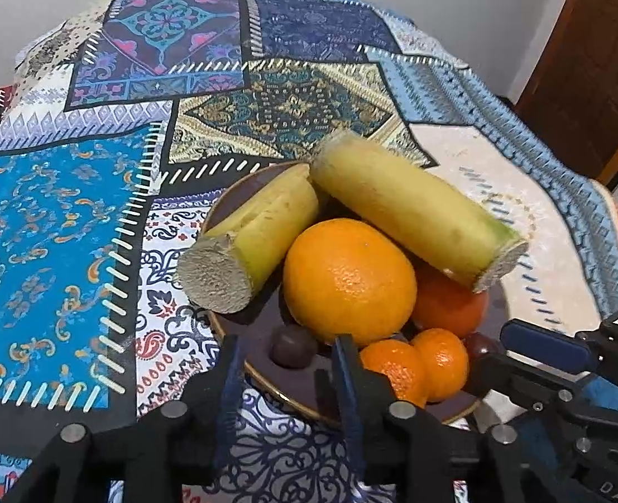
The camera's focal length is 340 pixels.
Measured from the camera, the surface at [18, 245] is 165 mm away.
The surface at [326, 3] is farther from the camera than the surface at [121, 73] by 135 mm.
When the surface at [177, 311] and the surface at [467, 4] are compared by distance to the camera, the closer is the surface at [177, 311].
From the lens, the surface at [314, 67] is about 356 mm away.
